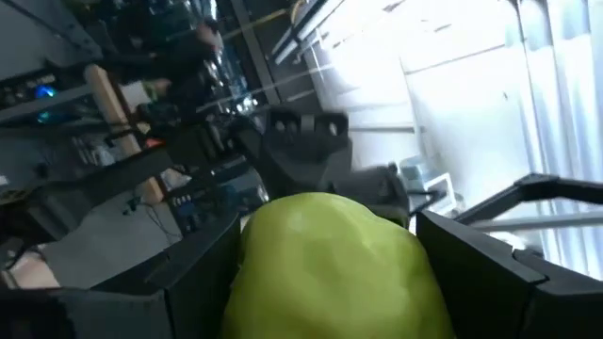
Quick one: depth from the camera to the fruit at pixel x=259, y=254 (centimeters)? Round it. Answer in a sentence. The camera is 8 cm from the fruit at pixel x=259, y=254.
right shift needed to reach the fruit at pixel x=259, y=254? Nope
